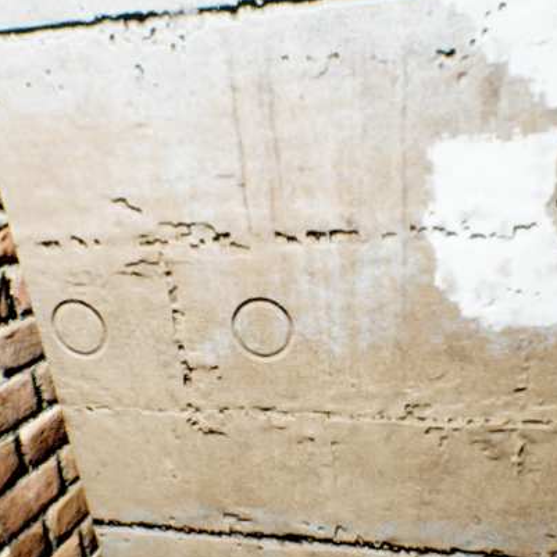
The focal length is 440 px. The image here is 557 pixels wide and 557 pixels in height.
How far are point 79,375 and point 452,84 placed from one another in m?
0.87

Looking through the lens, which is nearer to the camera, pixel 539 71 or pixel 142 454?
pixel 539 71

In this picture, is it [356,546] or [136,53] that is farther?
[356,546]

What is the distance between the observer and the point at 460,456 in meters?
0.77

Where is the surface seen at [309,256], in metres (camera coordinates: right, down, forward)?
(0.06, -0.03, 0.78)

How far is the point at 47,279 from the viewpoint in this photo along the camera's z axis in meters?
0.92

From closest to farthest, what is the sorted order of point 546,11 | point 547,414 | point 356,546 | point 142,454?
point 546,11
point 547,414
point 356,546
point 142,454

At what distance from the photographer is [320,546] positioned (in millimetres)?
894

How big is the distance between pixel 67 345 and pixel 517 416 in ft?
2.90

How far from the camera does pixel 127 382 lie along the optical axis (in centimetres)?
93

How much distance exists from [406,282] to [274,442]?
1.37 ft

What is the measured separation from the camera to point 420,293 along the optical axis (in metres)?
0.74

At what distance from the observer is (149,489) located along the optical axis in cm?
98

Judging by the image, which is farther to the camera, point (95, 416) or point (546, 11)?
point (95, 416)

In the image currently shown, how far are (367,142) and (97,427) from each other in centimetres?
79

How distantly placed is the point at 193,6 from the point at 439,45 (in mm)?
368

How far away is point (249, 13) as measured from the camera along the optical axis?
2.39ft

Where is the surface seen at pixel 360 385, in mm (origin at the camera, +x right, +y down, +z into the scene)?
(154, 201, 797)

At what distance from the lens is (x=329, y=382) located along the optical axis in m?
0.81

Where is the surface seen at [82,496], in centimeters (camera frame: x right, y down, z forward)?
(-45, 51, 102)

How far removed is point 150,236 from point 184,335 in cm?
19

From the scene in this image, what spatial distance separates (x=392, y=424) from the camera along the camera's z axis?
795 millimetres

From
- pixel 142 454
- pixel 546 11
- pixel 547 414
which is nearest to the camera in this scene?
pixel 546 11
